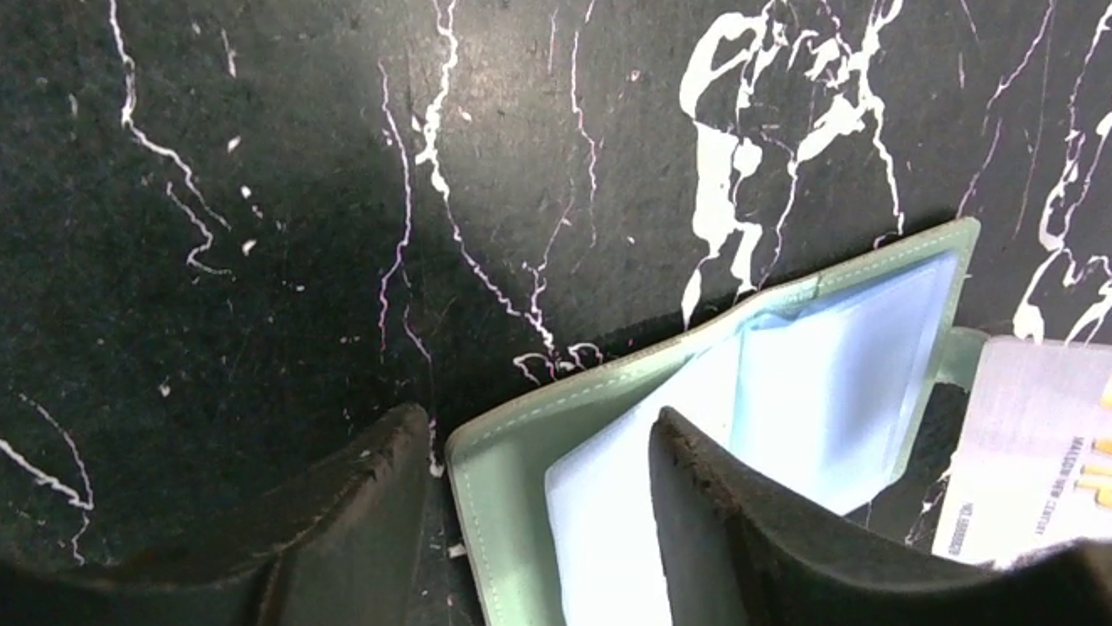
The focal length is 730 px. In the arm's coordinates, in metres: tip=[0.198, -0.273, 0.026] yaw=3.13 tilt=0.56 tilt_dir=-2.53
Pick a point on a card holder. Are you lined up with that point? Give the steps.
Card holder: pixel (508, 446)
Going straight down, the gripper lands at: (529, 407)
Offset right in the picture ≈ -0.006 m
Offset up in the picture ≈ -0.007 m
Picture right, in the arm's axes = (cos(yaw), sin(yaw)) = (cos(3.13), sin(3.13)) = (-1.000, 0.012)
Picture up, in the arm's axes = (-sin(yaw), cos(yaw)) = (-0.012, -1.000)
Move = offset right × picture right + offset up × picture up = -0.006 × (-1.000, 0.012) + (-0.007) × (-0.012, -1.000) = (0.006, 0.007) m
New position = tip + move = (0.198, -0.273) + (0.006, 0.007) = (0.204, -0.266) m
Length of the move = √(0.006² + 0.007²) = 0.009 m
Lined up (within 0.02 m)? 0.009 < 0.02, so yes
